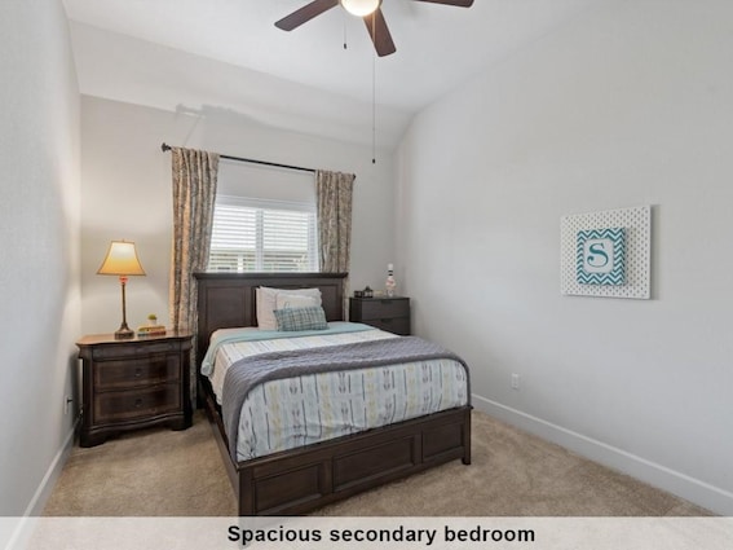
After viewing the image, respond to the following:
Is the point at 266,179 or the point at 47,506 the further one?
the point at 266,179

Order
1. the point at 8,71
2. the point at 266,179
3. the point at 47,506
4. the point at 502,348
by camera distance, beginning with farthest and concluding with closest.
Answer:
the point at 266,179, the point at 502,348, the point at 47,506, the point at 8,71

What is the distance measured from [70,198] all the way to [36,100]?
1.08m

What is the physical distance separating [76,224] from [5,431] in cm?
215

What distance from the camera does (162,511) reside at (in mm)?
2058

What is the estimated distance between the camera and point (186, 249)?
3.62 meters

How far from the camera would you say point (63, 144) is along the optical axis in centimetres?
271

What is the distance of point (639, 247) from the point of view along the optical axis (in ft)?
7.49

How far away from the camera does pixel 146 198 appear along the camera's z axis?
358 cm

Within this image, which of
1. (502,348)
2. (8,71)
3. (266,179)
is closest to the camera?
(8,71)

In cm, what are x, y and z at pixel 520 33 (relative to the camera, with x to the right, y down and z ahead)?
(122, -190, 286)

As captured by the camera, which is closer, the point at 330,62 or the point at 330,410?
the point at 330,410

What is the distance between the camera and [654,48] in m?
2.21

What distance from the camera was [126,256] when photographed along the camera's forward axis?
314cm

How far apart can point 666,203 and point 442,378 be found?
1746mm

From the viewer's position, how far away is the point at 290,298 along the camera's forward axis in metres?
3.62

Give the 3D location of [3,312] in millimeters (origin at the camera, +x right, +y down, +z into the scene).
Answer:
(-1493, 154, 1597)

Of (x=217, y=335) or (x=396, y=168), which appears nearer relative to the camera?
(x=217, y=335)

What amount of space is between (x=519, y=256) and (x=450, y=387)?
4.41 ft

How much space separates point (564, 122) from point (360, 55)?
1.80 metres

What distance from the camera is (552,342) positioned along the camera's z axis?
2.84m

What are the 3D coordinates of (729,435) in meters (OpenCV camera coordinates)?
(1.98, 0.87, 1.93)

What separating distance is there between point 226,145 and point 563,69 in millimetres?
3160
